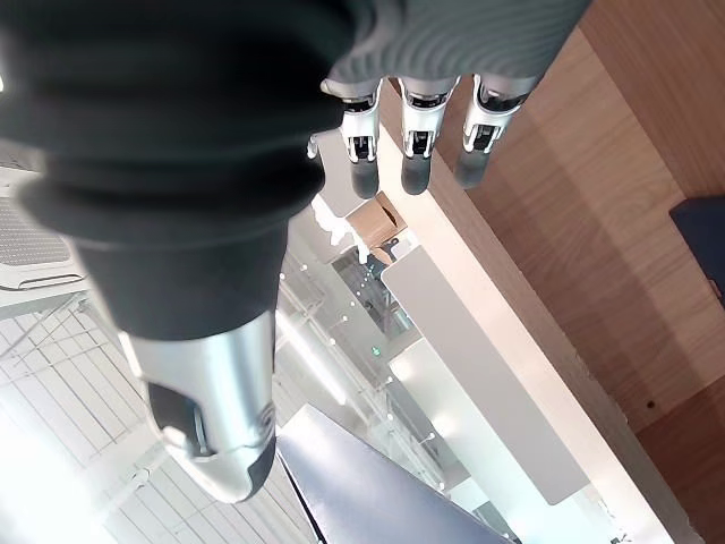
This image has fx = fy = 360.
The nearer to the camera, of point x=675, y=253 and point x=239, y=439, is point x=239, y=439.
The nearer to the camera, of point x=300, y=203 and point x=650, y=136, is point x=300, y=203.
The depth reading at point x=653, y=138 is 15.5 inches.
